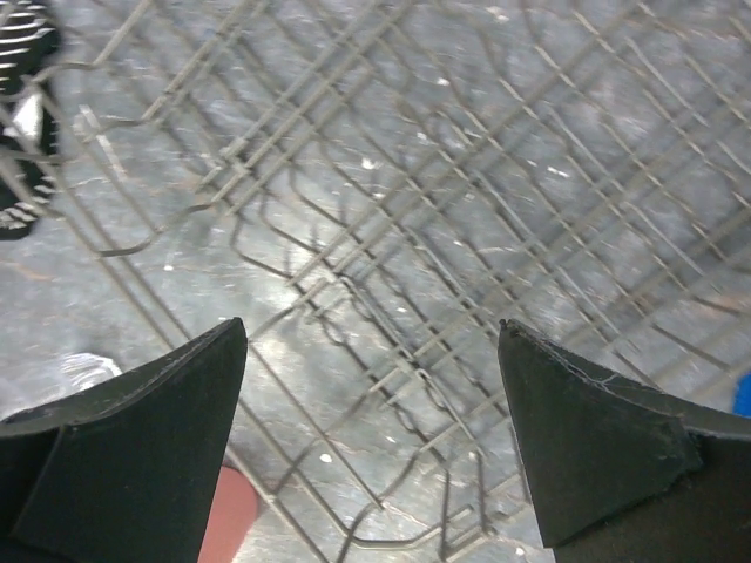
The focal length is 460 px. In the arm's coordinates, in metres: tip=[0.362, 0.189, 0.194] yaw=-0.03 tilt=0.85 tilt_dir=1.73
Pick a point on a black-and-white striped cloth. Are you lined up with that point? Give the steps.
Black-and-white striped cloth: at (29, 34)
Where the gripper would land if it went straight down: (424, 292)
Error right in the image ≈ -0.306 m
Error up in the image ≈ 0.199 m
Image right, in the arm's axes = (cos(yaw), sin(yaw)) = (cos(-0.03), sin(-0.03)) = (1.000, -0.030)
Image up, in the arm's axes = (-sin(yaw), cos(yaw)) = (0.030, 1.000)
Move = error right × image right + error up × image up = -0.306 × (1.000, -0.030) + 0.199 × (0.030, 1.000) = (-0.300, 0.208) m
Goal = tip + move = (0.362, 0.189) + (-0.300, 0.208) = (0.062, 0.397) m
Length of the move = √((-0.300)² + 0.208²) = 0.365 m
Lined up (within 0.02 m)? 0.365 ≥ 0.02, so no
